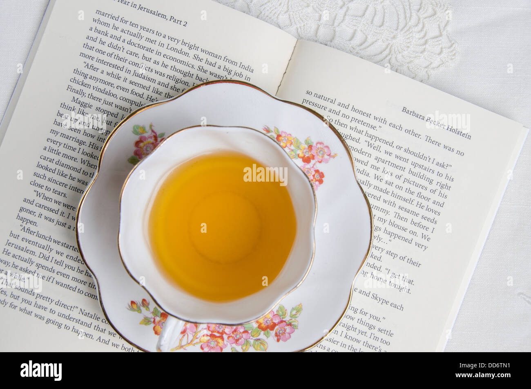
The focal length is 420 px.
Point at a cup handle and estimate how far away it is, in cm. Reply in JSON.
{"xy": [169, 333], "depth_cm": 18.1}
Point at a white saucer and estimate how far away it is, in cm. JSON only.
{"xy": [329, 223], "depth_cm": 21.1}
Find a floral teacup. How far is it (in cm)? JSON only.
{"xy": [140, 240], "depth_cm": 19.7}
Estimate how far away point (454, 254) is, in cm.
23.3
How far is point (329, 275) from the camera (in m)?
0.210
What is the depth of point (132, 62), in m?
0.231
